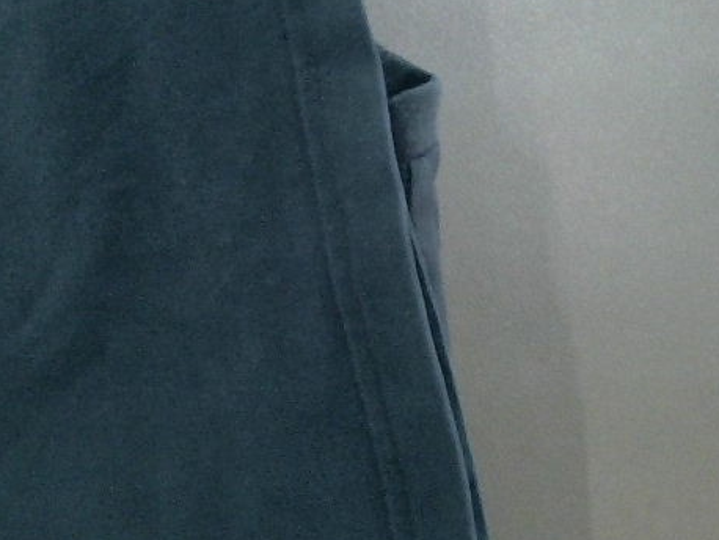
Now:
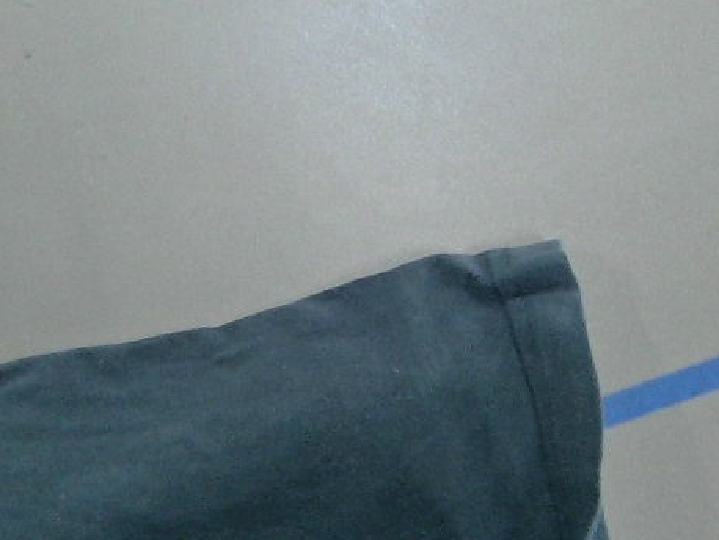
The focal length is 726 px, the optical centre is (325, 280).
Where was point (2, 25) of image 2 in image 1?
out of view
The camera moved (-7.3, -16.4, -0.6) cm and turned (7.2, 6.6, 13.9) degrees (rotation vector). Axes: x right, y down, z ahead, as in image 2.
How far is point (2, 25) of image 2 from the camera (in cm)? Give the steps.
In image 1: out of view, so can't triangulate
Depth by eye ≈ 27.0 cm
